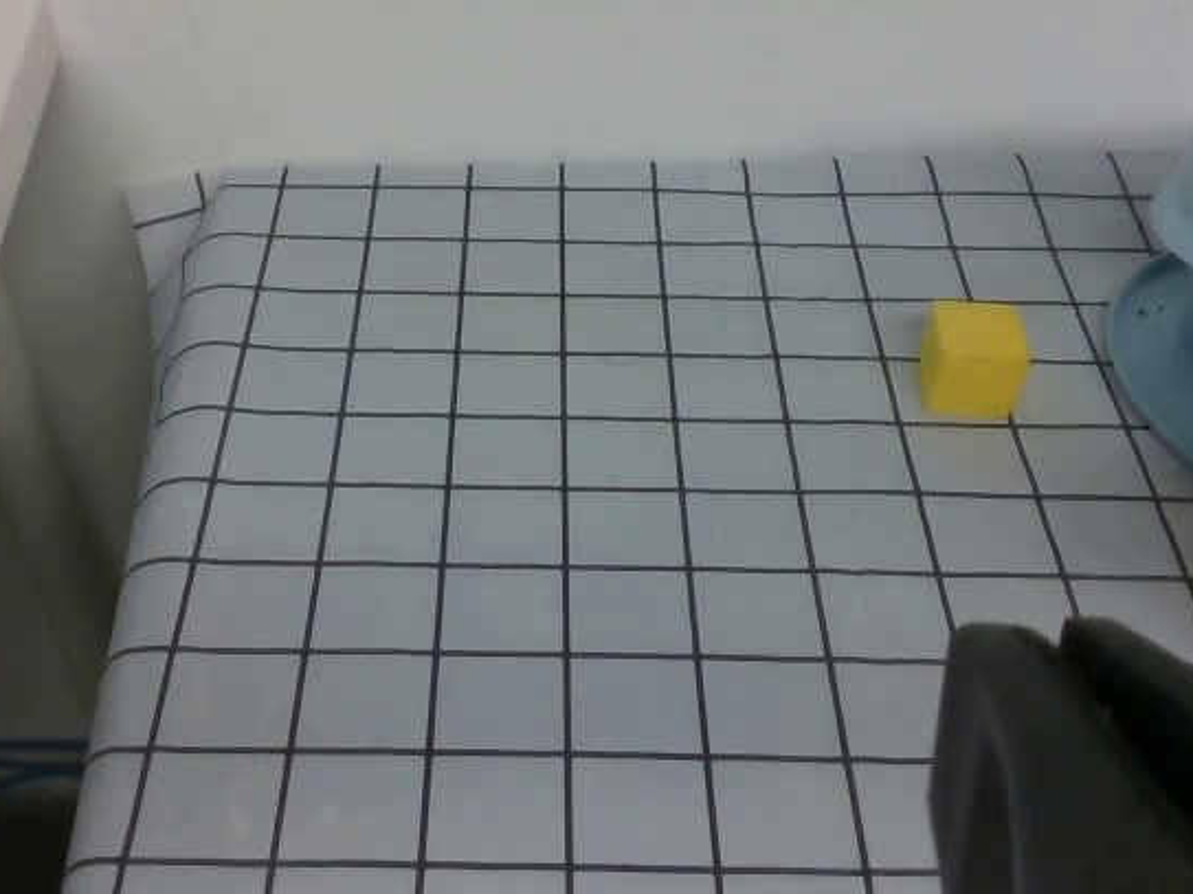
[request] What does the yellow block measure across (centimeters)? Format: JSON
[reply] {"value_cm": 4.9}
